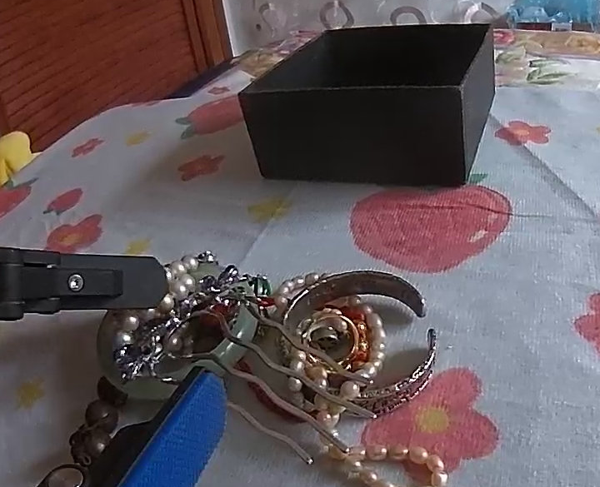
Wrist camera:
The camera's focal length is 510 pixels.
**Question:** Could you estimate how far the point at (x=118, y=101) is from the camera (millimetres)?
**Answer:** 1167 mm.

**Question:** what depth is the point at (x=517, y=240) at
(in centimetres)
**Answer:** 21.6 cm.

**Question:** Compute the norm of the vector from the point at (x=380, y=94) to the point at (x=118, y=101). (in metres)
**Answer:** 1.077 m.

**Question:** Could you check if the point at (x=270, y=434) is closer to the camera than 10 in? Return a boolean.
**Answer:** True

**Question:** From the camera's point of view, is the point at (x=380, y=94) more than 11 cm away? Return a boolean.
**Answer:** True

